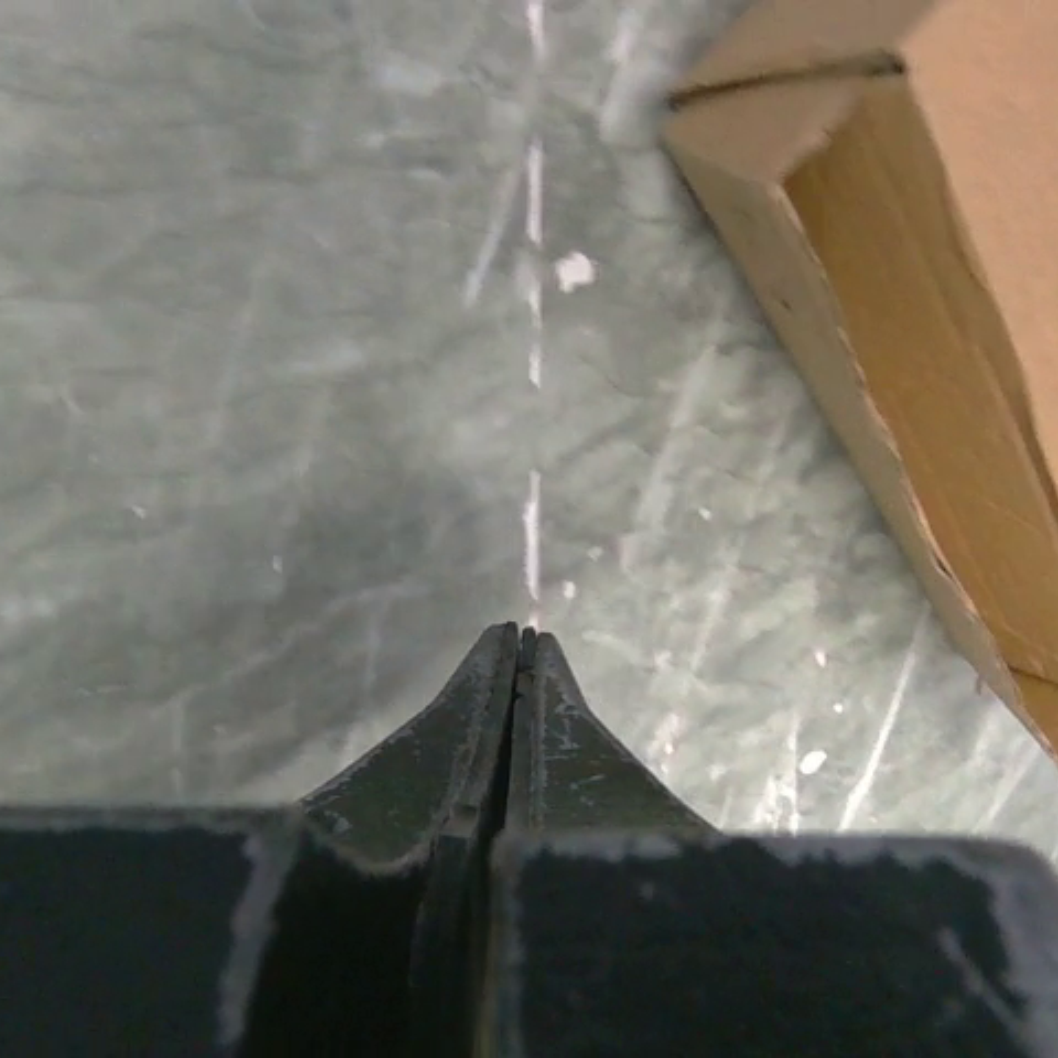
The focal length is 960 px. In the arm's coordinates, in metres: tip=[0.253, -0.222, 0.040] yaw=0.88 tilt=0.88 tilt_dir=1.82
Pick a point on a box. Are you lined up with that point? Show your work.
Box: at (970, 164)
Going straight down, the gripper lands at: (436, 603)
Error right in the image ≈ 0.067 m
Error up in the image ≈ 0.075 m
Image right, in the arm's axes = (cos(yaw), sin(yaw)) = (cos(0.88), sin(0.88)) = (0.637, 0.771)
Image up, in the arm's axes = (-sin(yaw), cos(yaw)) = (-0.771, 0.637)
Move = error right × image right + error up × image up = 0.067 × (0.637, 0.771) + 0.075 × (-0.771, 0.637) = (-0.015, 0.099) m
Target = tip + move = (0.253, -0.222) + (-0.015, 0.099) = (0.238, -0.123) m
Length of the move = √((-0.015)² + 0.099²) = 0.100 m
Lined up (within 0.02 m)? 0.100 ≥ 0.02, so no
